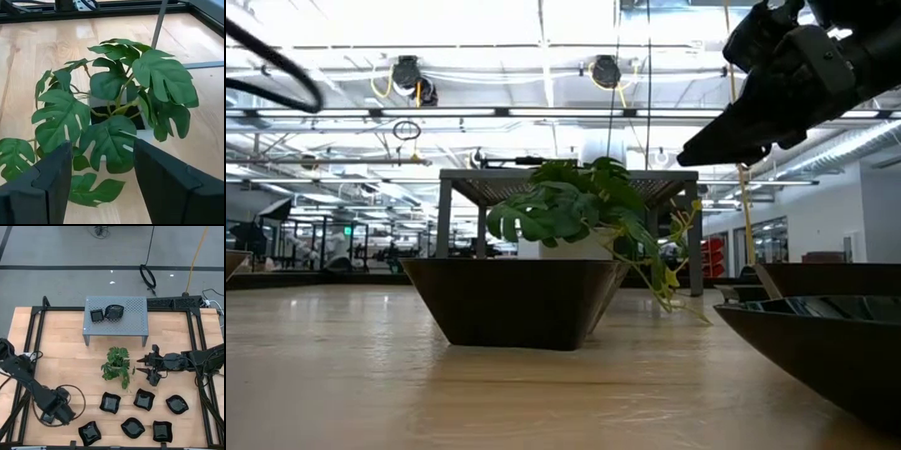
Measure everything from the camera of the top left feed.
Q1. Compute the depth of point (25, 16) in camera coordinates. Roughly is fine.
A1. Somewhere near 52 centimeters.

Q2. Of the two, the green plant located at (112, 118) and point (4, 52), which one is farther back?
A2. Probably point (4, 52).

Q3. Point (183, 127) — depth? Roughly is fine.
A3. Estimated at 18 centimeters.

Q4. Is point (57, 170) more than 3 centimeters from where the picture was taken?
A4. Yes

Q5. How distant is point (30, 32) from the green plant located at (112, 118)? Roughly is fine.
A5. It comes to 41 centimeters.

